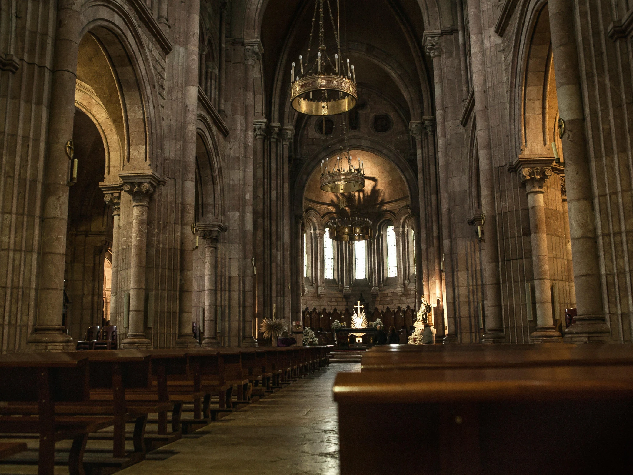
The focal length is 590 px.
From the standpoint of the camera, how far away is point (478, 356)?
6.98ft

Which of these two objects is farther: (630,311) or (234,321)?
(234,321)

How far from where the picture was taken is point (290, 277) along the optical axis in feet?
89.6

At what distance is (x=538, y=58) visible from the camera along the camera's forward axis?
1038 cm

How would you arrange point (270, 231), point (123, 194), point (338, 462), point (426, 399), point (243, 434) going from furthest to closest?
1. point (270, 231)
2. point (123, 194)
3. point (243, 434)
4. point (338, 462)
5. point (426, 399)

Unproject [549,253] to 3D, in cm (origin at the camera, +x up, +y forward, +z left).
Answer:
(-29, 1027, -410)

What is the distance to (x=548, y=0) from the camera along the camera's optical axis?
802 cm

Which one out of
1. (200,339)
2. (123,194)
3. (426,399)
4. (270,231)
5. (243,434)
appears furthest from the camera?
(270,231)

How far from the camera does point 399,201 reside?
36.1m

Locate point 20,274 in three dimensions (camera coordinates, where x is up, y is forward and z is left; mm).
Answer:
(-466, 7348, 3699)

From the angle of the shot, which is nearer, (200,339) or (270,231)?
(200,339)

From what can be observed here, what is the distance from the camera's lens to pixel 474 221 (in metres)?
15.2

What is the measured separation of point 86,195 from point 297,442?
58.8 feet

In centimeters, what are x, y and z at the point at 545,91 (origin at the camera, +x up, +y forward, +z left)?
(265, 1059, -416)

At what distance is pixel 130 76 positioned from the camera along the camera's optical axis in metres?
11.8

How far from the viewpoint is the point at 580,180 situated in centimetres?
714

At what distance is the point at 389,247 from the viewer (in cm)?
3722

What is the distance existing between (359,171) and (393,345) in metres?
18.3

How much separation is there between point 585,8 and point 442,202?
11.4 metres

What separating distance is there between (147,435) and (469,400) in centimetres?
510

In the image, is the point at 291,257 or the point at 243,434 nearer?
the point at 243,434

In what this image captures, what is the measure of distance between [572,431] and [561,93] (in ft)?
22.7

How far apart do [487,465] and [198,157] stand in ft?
52.9
